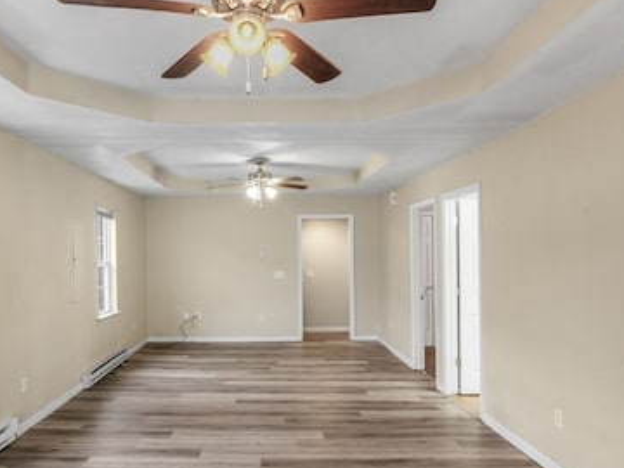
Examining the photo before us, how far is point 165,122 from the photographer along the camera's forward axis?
130 inches

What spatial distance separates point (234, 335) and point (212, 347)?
0.61m

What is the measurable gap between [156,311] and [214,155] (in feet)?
11.4

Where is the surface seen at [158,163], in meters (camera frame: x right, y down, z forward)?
(-1.87, -0.85, 5.55)

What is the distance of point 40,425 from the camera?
12.1 ft

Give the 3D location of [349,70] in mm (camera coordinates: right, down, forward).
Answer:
(212, -1019, 3007)

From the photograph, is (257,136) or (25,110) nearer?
(25,110)

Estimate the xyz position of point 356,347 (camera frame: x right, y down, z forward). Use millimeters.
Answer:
(613, 1693, 7158)

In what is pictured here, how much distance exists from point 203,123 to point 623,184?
8.32 ft

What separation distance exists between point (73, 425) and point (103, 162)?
242 centimetres

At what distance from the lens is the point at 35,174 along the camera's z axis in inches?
148

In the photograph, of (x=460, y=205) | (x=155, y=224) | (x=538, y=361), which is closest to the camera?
(x=538, y=361)

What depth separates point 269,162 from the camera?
5486mm

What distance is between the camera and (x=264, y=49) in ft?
5.60

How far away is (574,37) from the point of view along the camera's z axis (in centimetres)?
219

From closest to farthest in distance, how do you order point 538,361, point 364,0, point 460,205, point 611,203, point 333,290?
point 364,0 → point 611,203 → point 538,361 → point 460,205 → point 333,290

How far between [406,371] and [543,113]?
11.5 ft

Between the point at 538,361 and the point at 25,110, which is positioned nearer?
the point at 25,110

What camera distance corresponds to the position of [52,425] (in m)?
3.70

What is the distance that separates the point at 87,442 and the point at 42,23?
9.50ft

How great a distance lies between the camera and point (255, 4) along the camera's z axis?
1577 millimetres

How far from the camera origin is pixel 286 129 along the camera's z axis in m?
3.63
